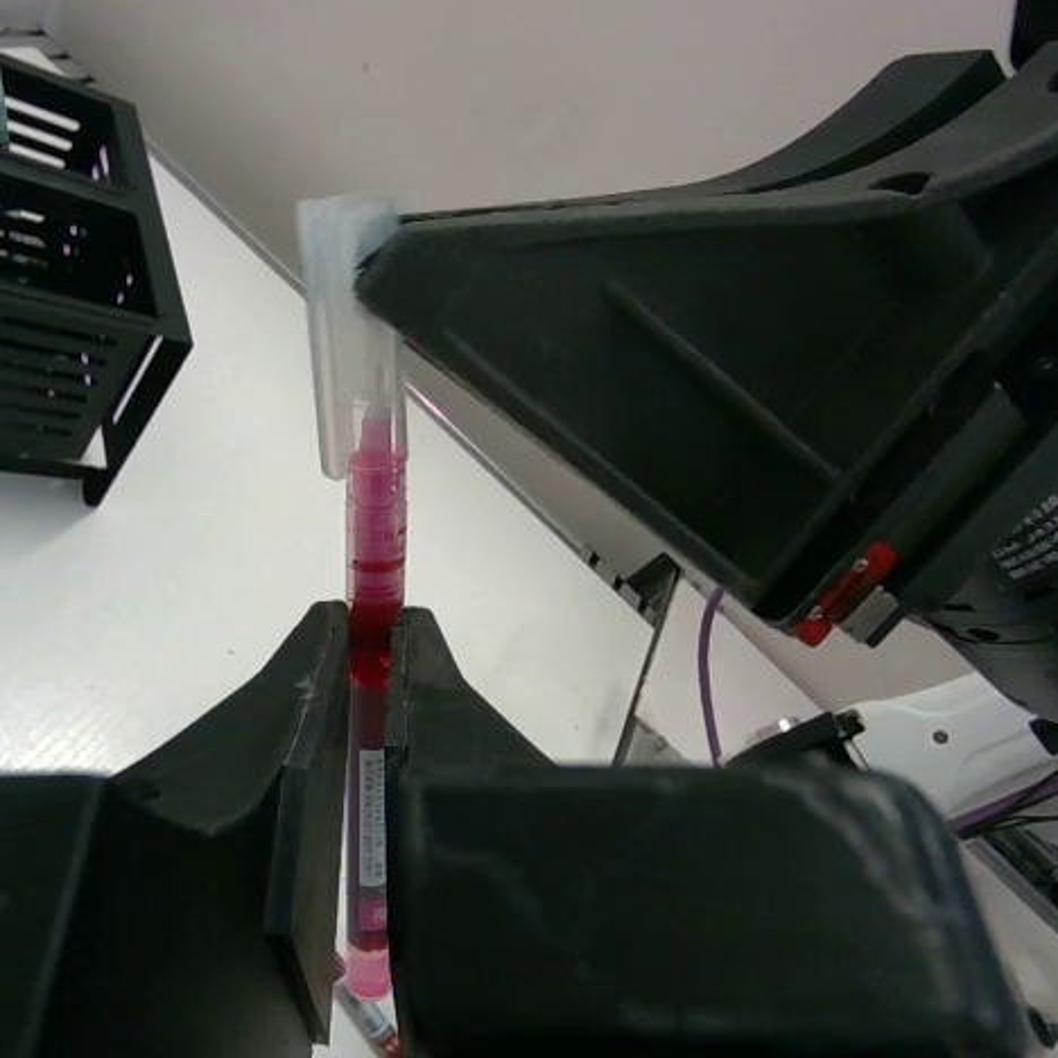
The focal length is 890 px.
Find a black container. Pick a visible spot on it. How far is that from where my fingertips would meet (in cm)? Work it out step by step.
Where the fingertips would meet: pixel (369, 623), depth ≈ 14.9 cm
Black container: pixel (53, 344), depth ≈ 38.7 cm
Ahead = object depth - fingertip depth = 38.7 - 14.9 = 23.8 cm
Right of the fingertips ≈ -14.8 cm
Down from the fingertips ≈ -9.6 cm
Total distance = √(ahead² + right² + down²) = √(23.8² + (-14.8)² + (-9.6)²) = 29.6 cm
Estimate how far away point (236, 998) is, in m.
0.06
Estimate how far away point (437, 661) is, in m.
0.11
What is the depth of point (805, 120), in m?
0.59
